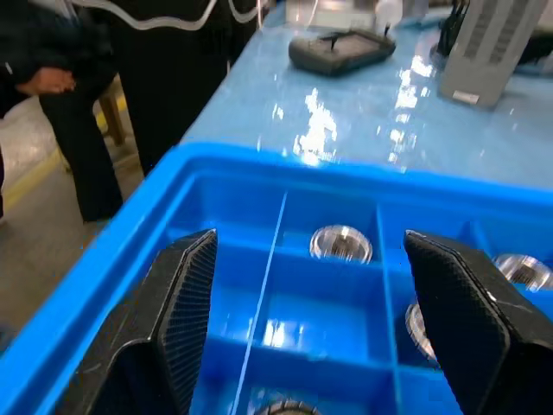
<question>what depth is the surface at (318, 207) at</question>
<answer>It's roughly 19.5 cm from the lens.</answer>
<question>What is the distance between the surface at (491, 369) and the surface at (322, 300), measured point to point?</question>
<answer>It comes to 11.3 cm.</answer>
<question>Any idea how far the surface at (360, 117) is from the surface at (318, 207)?</question>
<answer>Around 21.8 cm.</answer>
<question>Please tell me the depth of the surface at (491, 369) as seen from the camera.</question>
<answer>6.3 cm from the camera.</answer>
<question>Let me know the depth of the surface at (197, 219).</question>
<answer>Estimated at 20.1 cm.</answer>
<question>Say whether the surface at (52, 326) is located less than 30 cm from the camera that shot this. True or false?</question>
<answer>True.</answer>
